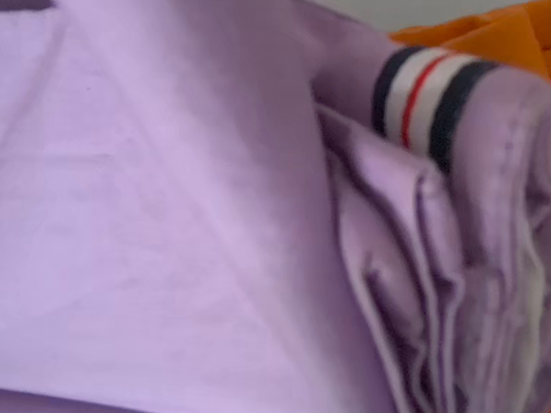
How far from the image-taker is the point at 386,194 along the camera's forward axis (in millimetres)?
77

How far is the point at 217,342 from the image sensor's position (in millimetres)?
120

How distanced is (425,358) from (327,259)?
0.021m

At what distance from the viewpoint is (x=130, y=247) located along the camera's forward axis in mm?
126

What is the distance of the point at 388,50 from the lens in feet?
0.288

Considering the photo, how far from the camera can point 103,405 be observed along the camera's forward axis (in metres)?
0.151

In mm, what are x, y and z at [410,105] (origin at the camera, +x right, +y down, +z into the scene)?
(23, -16, 82)

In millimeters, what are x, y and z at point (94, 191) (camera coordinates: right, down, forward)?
(-37, -3, 129)

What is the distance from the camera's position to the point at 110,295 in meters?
0.134

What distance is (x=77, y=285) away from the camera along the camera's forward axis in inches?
5.49

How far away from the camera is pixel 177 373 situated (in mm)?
129

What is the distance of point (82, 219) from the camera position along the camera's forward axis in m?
0.133

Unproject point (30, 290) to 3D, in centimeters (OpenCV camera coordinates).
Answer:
(-5.7, 1.9, 15.1)
